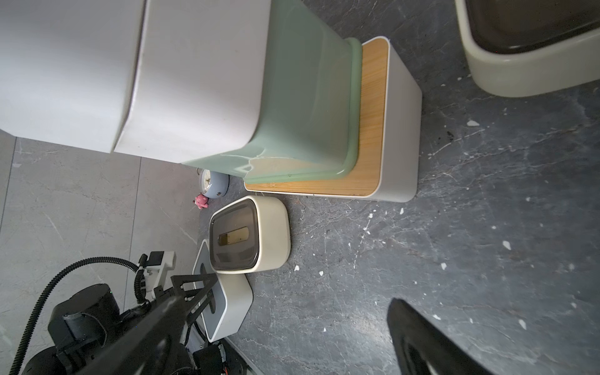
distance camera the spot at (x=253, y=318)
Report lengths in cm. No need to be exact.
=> 43 centimetres
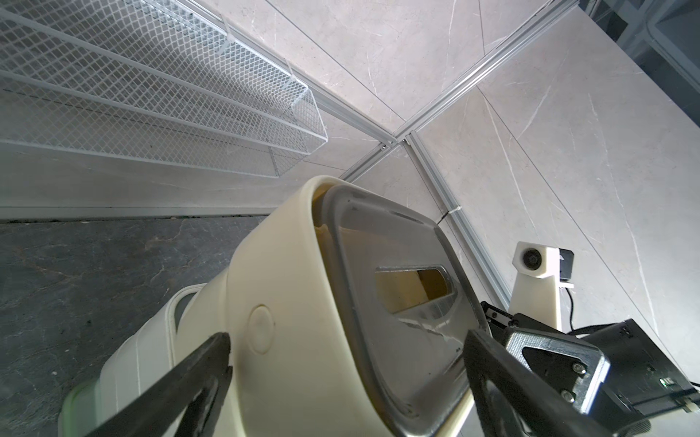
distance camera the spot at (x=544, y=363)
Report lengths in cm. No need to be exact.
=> 18 centimetres
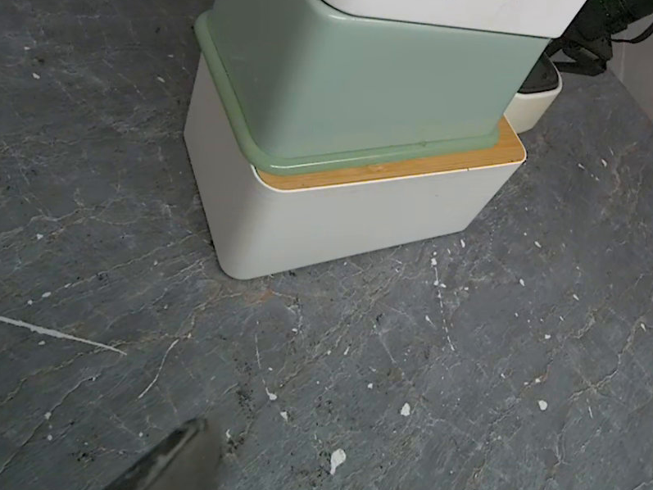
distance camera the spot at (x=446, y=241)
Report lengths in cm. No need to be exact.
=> 46 centimetres
